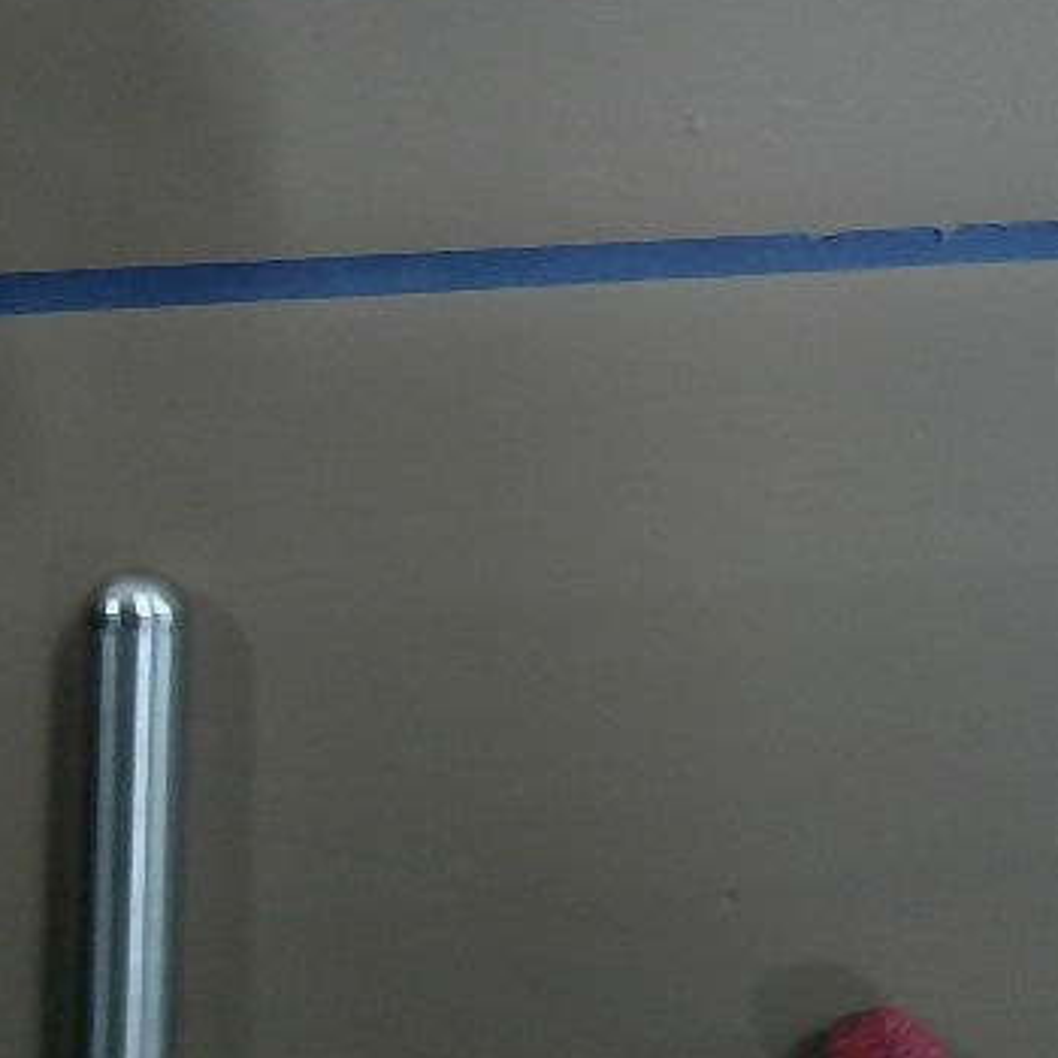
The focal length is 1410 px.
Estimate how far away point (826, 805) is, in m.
0.350
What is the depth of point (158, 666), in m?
0.323
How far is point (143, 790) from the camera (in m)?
0.323
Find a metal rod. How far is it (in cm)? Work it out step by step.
Position in the image: (137, 609)
Opposite edges: (91, 844), (172, 845)
Size in pixels = √((172 − 91)² + (845 − 844)²) = 81 px
Real size ≈ 1.8 cm
Distance from the camera = focal length × real size ÷ size in pixels = 1410 × 1.8 ÷ 81 = 31.3 cm
